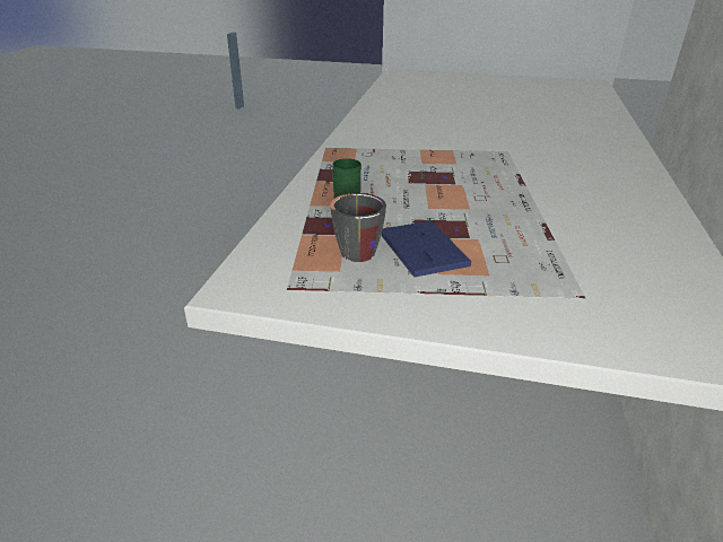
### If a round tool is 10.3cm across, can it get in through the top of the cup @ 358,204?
no

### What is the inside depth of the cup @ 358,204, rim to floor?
6.3cm

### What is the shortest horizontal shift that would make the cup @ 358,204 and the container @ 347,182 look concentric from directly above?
13.6cm

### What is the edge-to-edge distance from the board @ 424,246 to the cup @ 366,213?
1.9cm

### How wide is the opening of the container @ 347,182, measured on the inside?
3.7cm

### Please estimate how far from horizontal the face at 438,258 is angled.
0°

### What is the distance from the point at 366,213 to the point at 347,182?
9.5cm

